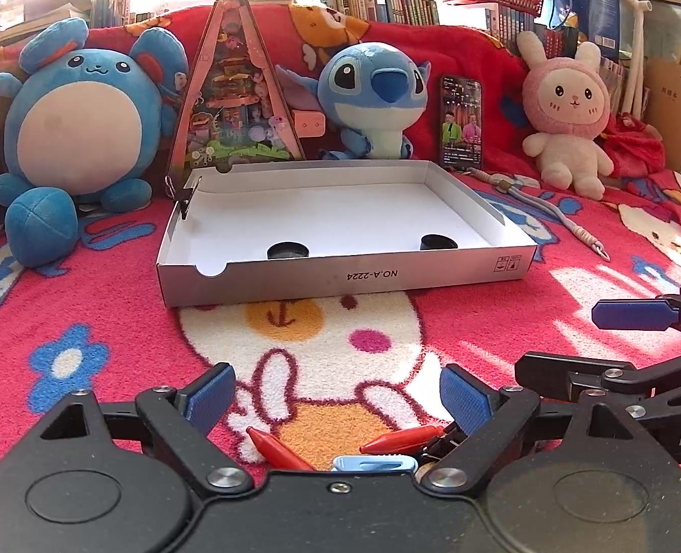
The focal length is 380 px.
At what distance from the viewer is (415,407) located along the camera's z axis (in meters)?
0.193

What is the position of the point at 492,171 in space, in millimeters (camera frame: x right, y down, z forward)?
(251, -173, 574)

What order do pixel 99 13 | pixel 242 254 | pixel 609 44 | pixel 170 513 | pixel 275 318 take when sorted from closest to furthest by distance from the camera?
pixel 170 513, pixel 275 318, pixel 242 254, pixel 99 13, pixel 609 44

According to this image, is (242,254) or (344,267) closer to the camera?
(344,267)

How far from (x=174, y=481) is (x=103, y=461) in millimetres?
16

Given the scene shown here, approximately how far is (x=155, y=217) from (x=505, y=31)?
657 mm

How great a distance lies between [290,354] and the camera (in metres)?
0.220

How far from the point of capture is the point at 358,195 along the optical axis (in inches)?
16.92

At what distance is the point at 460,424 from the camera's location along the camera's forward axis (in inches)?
4.51

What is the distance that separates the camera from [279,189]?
17.22 inches

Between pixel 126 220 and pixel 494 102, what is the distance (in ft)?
1.962

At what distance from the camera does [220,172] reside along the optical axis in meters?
0.419

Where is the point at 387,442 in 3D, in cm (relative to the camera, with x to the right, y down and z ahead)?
(2.2, 7.7, 16.3)

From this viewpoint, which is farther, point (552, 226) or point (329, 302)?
point (552, 226)

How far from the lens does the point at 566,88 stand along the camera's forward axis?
48.4 cm

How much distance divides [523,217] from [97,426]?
0.460m

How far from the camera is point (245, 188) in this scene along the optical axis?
430 mm

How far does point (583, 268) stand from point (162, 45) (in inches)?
20.58

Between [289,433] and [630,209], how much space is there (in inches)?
24.56

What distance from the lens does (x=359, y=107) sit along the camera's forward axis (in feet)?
1.387

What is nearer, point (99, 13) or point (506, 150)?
point (99, 13)

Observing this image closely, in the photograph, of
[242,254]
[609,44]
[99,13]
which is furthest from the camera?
[609,44]

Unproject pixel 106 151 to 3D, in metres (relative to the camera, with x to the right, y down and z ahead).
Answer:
(-0.247, -0.132, 0.328)
